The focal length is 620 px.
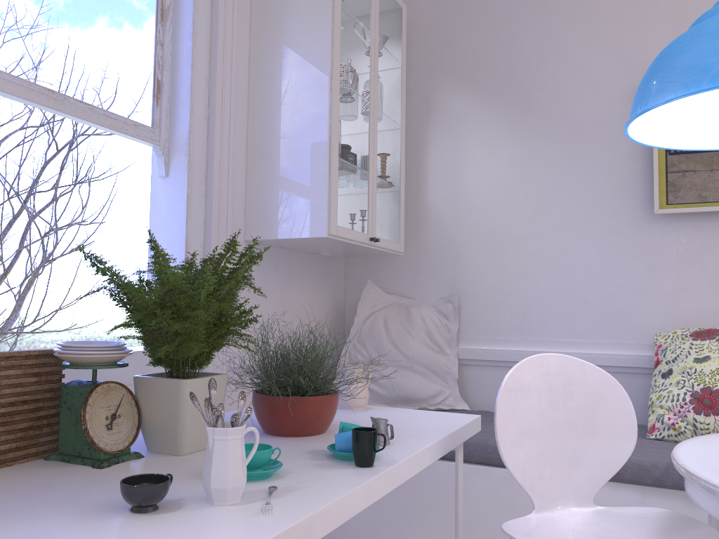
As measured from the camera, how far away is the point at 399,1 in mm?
3138

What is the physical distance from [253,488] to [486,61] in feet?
8.62

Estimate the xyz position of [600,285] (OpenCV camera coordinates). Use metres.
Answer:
(1.11, 0.07, 2.86)

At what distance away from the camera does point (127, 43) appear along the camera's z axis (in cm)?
221

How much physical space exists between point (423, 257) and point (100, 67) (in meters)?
1.77

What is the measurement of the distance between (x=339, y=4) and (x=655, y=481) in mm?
2106

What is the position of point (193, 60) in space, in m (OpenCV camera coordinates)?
(-0.63, -0.79, 2.36)

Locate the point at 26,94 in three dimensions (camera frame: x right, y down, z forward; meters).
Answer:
(-0.98, -0.51, 1.83)

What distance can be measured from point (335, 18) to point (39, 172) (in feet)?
6.25

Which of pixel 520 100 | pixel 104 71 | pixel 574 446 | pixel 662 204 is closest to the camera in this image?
pixel 574 446

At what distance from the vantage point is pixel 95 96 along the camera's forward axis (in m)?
2.08

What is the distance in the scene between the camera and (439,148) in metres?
3.24

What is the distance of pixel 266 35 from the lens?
8.52 ft

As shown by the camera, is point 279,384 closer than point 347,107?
Yes

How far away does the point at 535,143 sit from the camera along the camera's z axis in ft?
9.95

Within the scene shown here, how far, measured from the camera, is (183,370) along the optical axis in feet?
4.78

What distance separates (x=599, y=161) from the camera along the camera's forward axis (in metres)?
2.90

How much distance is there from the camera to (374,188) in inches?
111

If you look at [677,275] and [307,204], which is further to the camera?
[677,275]

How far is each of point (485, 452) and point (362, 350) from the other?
3.08 ft

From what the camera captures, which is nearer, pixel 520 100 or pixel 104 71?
pixel 104 71

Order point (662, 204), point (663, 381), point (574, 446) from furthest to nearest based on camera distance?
point (662, 204)
point (663, 381)
point (574, 446)

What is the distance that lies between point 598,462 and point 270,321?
152 centimetres
